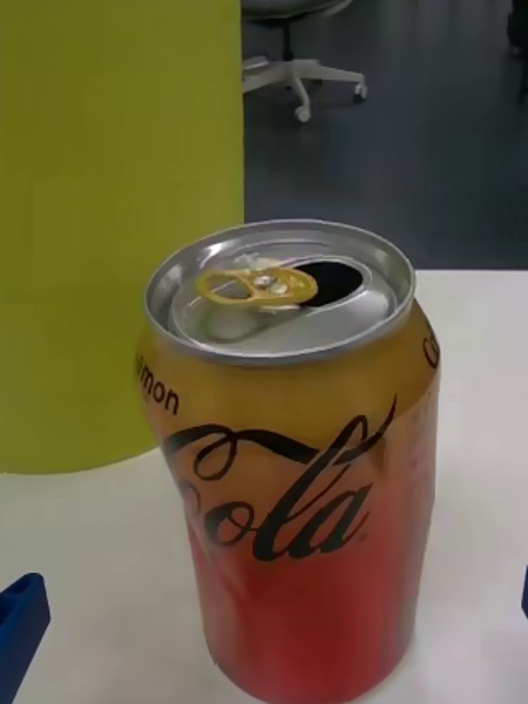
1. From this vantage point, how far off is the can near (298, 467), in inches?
4.5in
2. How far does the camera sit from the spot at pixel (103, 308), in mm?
228mm
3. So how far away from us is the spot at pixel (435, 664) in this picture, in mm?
180mm
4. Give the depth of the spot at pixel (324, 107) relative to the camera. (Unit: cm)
297.5cm
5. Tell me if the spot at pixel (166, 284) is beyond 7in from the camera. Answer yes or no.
No
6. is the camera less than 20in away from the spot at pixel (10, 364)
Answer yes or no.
Yes
